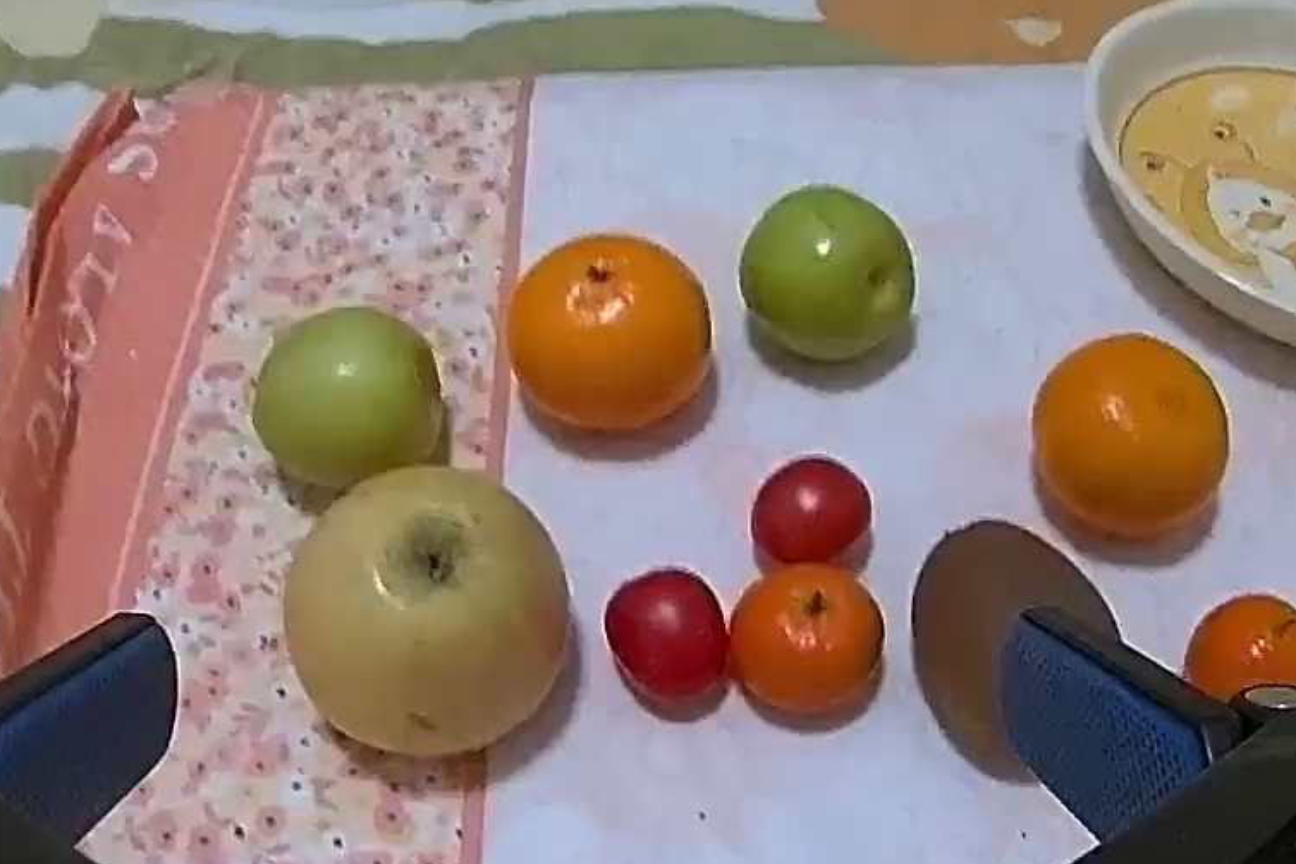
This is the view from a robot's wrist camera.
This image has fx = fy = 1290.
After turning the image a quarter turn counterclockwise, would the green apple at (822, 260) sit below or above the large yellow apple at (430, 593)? above
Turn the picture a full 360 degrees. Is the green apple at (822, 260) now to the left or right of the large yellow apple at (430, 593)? right
